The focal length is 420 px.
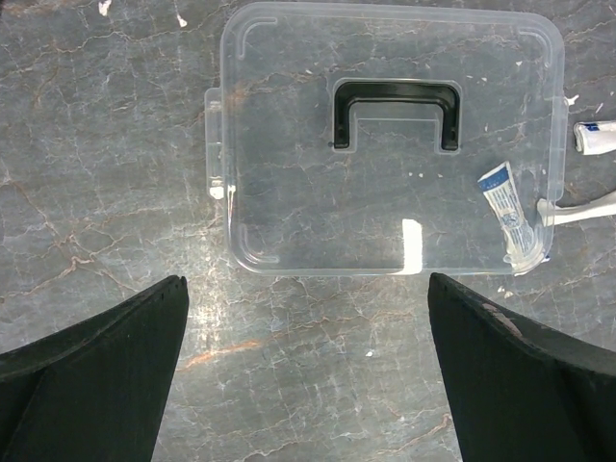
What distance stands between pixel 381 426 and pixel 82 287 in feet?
0.774

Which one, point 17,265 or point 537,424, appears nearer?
point 537,424

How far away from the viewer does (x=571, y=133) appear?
0.290 m

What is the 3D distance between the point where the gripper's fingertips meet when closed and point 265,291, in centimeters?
14.5

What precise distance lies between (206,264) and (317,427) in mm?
146

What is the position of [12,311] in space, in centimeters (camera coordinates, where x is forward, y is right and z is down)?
(27.9, -19.9, 5.4)

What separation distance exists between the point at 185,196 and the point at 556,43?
0.273 meters

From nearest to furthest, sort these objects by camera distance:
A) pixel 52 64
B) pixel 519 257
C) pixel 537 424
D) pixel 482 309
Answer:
pixel 537 424 → pixel 482 309 → pixel 52 64 → pixel 519 257

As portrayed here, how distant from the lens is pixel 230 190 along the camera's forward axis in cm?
27.8

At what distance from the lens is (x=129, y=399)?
0.330 feet

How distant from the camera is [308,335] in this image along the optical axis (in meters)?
0.296

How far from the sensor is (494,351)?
0.095 m

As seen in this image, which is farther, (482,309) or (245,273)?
(245,273)

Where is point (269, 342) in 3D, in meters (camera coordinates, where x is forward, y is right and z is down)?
(0.294, -0.027, 0.079)

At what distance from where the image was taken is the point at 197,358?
0.958ft

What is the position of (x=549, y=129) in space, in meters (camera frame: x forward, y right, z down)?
(0.288, 0.169, -0.071)

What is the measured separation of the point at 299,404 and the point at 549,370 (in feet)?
0.838

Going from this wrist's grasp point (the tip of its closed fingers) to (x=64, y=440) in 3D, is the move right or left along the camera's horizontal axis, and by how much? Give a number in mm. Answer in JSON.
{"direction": "left", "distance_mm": 43}

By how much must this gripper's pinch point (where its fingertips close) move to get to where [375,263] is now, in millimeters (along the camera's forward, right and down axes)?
(143, 48, 4)

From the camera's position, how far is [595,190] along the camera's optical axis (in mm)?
297

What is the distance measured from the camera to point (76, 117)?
0.872 ft

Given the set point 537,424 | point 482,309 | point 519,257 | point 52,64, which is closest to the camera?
point 537,424

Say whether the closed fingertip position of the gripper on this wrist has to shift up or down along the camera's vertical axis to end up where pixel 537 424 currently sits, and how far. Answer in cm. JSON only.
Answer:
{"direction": "down", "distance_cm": 1.8}

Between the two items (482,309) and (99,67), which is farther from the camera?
(99,67)

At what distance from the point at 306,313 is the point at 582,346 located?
8.70 inches

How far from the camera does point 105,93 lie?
26.5 centimetres

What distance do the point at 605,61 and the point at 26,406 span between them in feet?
1.197
